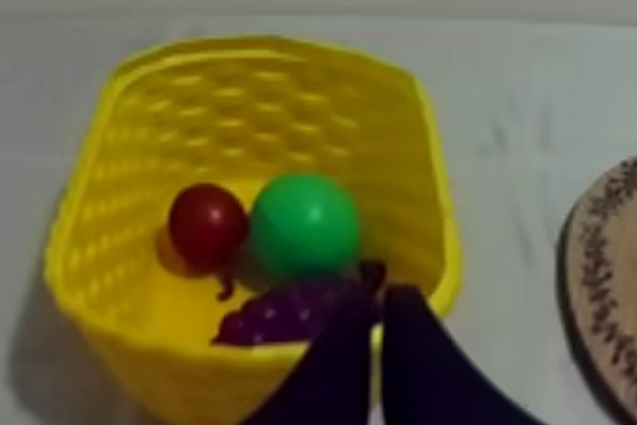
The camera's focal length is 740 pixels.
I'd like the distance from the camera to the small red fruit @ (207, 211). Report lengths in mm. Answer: 422 millimeters
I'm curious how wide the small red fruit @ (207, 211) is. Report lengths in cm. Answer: 4.6 centimeters
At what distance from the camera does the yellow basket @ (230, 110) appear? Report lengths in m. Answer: 0.474 meters
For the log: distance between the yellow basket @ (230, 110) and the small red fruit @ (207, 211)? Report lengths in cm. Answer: 7.9 centimeters
